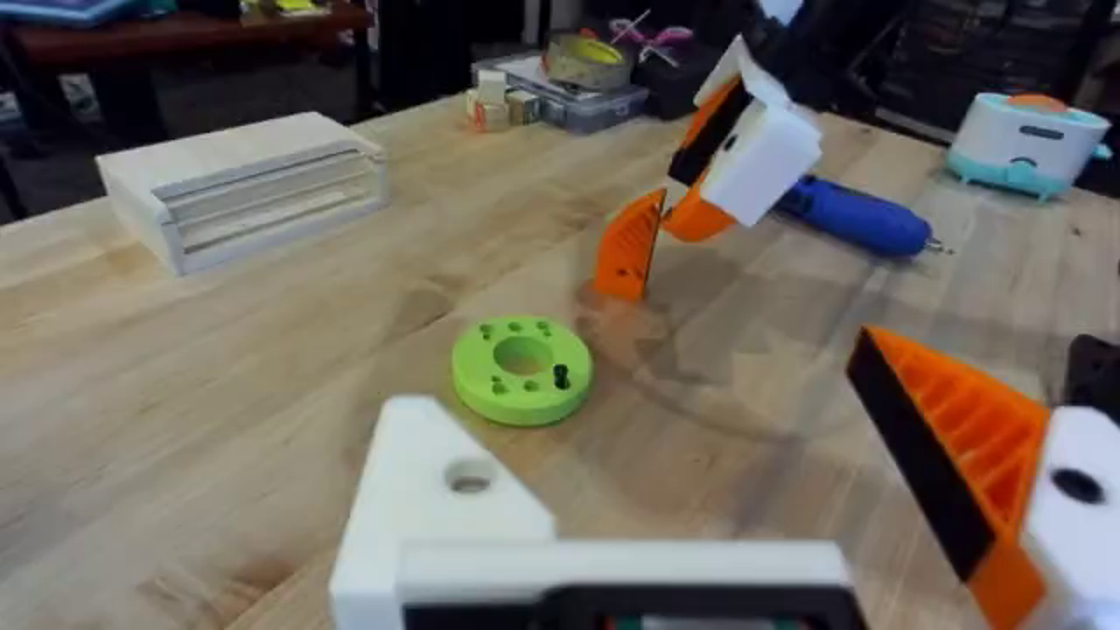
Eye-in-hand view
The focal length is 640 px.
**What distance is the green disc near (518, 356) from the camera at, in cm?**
Maybe 42.0 centimeters.

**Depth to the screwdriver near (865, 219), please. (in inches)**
Roughly 22.7 inches from the viewpoint.

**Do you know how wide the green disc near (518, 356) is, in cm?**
I'd say 8.5 centimeters.

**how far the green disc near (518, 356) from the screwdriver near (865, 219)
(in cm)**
About 36.2 centimeters.

